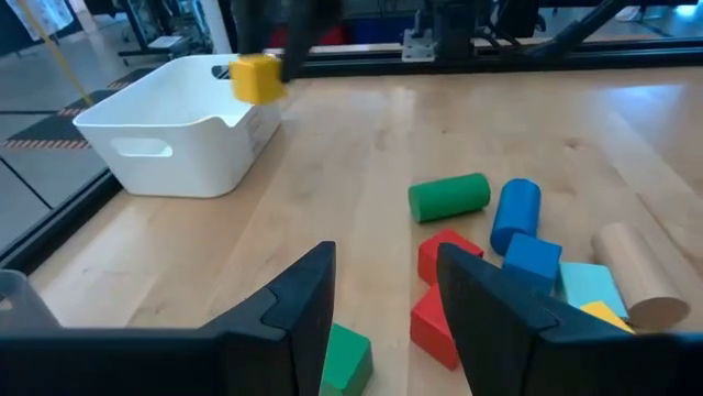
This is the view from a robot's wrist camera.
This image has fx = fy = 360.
Q: How far into the scene is the blue cylinder at [516, 219], counting from the camera?
A: Along the camera's viewing axis, the blue cylinder at [516, 219] is 9.7 in out.
Q: How far does the camera sit from the blue block at [531, 264]?
A: The camera is separated from the blue block at [531, 264] by 8.4 in.
Q: I'd like the distance from the camera to the tan cylinder at [657, 307].
A: The distance between the camera and the tan cylinder at [657, 307] comes out to 7.7 in.
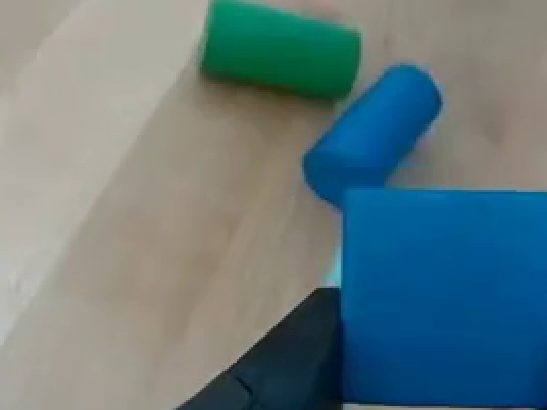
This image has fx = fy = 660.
Q: How far into the scene is the green cylinder at [274, 47], counting from the camera?
A: Along the camera's viewing axis, the green cylinder at [274, 47] is 10.1 in out.
Q: How far does the camera sit from the blue cylinder at [360, 149]?
A: The camera is separated from the blue cylinder at [360, 149] by 9.8 in.
Q: I'd like the distance from the camera to the blue cube at [445, 282].
A: The distance between the camera and the blue cube at [445, 282] comes out to 3.6 in.
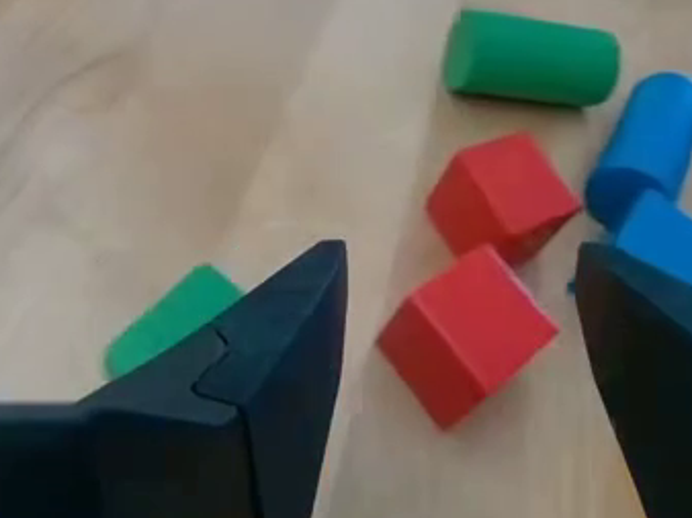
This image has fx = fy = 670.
Q: How far into the scene is the red block at [469, 326], counting from the camera?
A: Along the camera's viewing axis, the red block at [469, 326] is 6.3 in out.
Q: How far does the camera sit from the blue cylinder?
A: The camera is separated from the blue cylinder by 8.5 in.
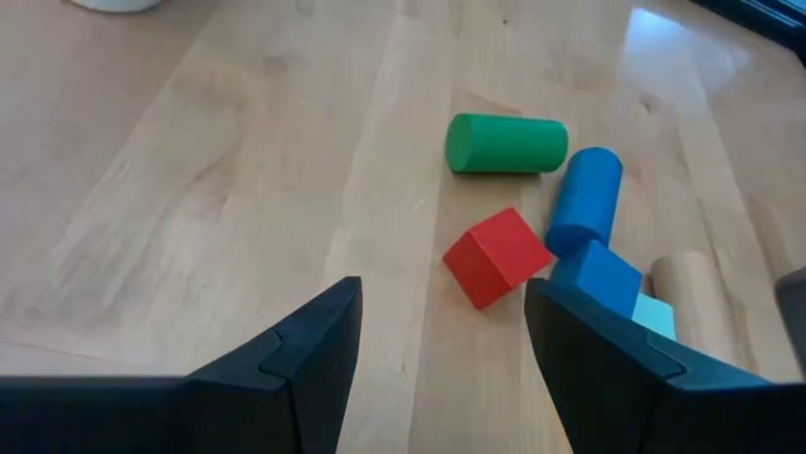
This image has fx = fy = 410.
Q: How far into the scene is the light blue block at [652, 314], counting from the camera?
A: Along the camera's viewing axis, the light blue block at [652, 314] is 7.6 in out.
Q: How far does the camera sit from the tan cylinder at [684, 273]?
A: The camera is separated from the tan cylinder at [684, 273] by 8.2 in.
